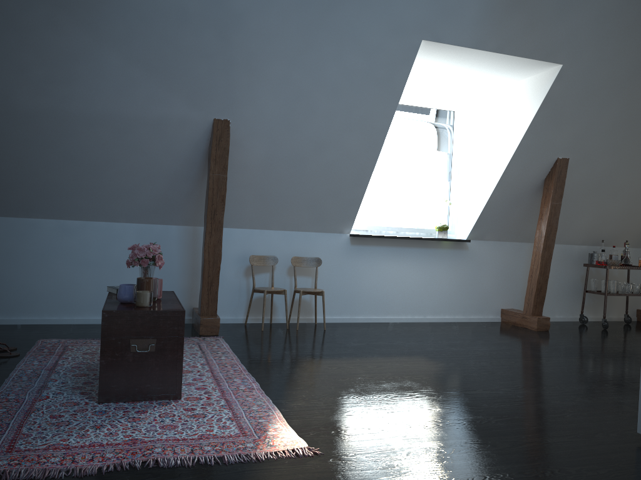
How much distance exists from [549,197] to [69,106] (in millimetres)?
4710

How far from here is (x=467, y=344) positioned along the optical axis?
5.06 meters

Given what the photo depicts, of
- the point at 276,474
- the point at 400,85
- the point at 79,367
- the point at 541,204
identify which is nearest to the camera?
the point at 276,474

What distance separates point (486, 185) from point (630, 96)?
160 cm

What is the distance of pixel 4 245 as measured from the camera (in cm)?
490

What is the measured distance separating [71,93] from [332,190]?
2454mm

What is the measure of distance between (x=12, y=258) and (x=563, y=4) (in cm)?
522

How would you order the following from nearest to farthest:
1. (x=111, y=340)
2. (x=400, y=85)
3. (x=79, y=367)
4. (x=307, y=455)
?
1. (x=307, y=455)
2. (x=111, y=340)
3. (x=79, y=367)
4. (x=400, y=85)

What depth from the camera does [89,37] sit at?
4021 millimetres

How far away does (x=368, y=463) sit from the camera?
7.56ft

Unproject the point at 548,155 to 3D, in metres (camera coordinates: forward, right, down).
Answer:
(5.77, 2.37, -0.88)

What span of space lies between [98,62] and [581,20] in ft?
13.1

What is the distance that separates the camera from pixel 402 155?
886 inches

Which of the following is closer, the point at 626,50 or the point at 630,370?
the point at 630,370

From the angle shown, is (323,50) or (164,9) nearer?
(164,9)

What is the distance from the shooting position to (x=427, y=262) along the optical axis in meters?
6.25

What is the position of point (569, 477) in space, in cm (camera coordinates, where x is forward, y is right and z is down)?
(226, 101, 97)

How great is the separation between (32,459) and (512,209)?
17.5 feet

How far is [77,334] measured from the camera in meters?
4.65

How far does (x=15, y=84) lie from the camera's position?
4.13 metres

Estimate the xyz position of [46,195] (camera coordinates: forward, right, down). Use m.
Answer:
(4.83, -2.38, -0.39)

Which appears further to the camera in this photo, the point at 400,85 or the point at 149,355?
the point at 400,85

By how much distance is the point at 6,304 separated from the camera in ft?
16.1
